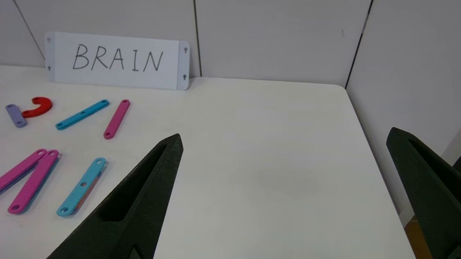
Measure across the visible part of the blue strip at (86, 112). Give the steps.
Physical span ≈ 11.4 cm
Edge pixels: (57, 128), (108, 101)
Span in the image = √((108 − 57)² + (128 − 101)²) = 58 px
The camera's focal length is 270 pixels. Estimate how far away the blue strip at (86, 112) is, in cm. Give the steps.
Depth = focal length × physical span ÷ span in the image = 270 × 11.4 ÷ 58 = 53.1 cm
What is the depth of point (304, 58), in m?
0.680
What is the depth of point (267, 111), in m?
0.616
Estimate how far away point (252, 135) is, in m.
0.555
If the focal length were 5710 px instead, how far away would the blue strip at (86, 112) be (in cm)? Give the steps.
Depth = focal length × physical span ÷ span in the image = 5710 × 11.4 ÷ 58 = 1122.3 cm
